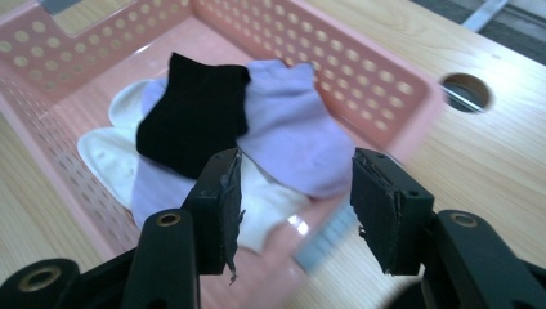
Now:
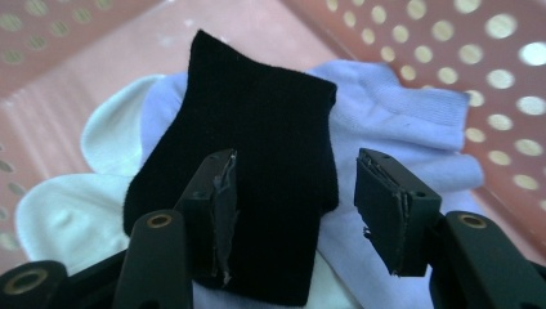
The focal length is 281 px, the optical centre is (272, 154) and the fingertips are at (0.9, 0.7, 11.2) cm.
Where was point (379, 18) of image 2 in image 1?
[268, 35]
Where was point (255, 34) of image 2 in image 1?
[199, 48]
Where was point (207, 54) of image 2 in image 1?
[178, 64]
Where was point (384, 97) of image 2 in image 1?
[277, 74]
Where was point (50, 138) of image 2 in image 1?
[85, 122]
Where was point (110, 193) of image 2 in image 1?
[126, 137]
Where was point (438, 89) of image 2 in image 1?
[300, 64]
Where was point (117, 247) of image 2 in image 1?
[130, 172]
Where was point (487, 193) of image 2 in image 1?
[339, 117]
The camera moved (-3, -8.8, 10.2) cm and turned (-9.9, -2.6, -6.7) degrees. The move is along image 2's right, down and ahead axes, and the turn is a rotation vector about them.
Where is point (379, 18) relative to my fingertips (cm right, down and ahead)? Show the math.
In image 1: (268, 35)
Lens distortion: small
With the camera's turn undone = (268, 35) rotated by (9.9, 2.6, 6.7) degrees = (299, -26)
Disparity in x = 299 - 379 = -80 px
Pixels from centre = 299 - 272 = 27 px
Depth = (focal length × move right - pixels from centre × move ahead) / disparity = (281 × (-3) - 27 × 10.2) / (-80) = (-843 - 275.4) / (-80) = -1118.4 / (-80) = 14.0 cm
Right of the camera = (x - centre x) × depth / focal length = (379 - 272) × 14.0 / 281 = 5.3 cm
Down from the camera = (y - centre y) × depth / focal length = (18 - 154) × 14.0 / 281 = -6.8 cm
From the fingertips = (right, down, depth) - fingertips = (5.3, -6.8, 14.0) - (0.9, 0.7, 11.2) = (4.4, -7.5, 2.8) cm
Between the fingers? no
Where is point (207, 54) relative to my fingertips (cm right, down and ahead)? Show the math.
In image 1: (178, 64)
Lens distortion: small
With the camera's turn undone = (178, 64) rotated by (9.9, 2.6, 6.7) degrees = (200, -2)
Disparity in y = -2 - 54 = -56 px
Pixels from centre = -2 - 154 = -156 px
Depth = (focal length × move down - pixels from centre × move ahead) / disparity = (281 × (-8.8) - (-156) × 10.2) / (-56) = (-2472.8 - (-1591.2)) / (-56) = -881.6 / (-56) = 15.7 cm
Right of the camera = (x - centre x) × depth / focal length = (207 - 272) × 15.7 / 281 = -3.6 cm
Down from the camera = (y - centre y) × depth / focal length = (54 - 154) × 15.7 / 281 = -5.6 cm
From the fingertips = (right, down, depth) - fingertips = (-3.6, -5.6, 15.7) - (0.9, 0.7, 11.2) = (-4.5, -6.3, 4.5) cm
Between the fingers? no
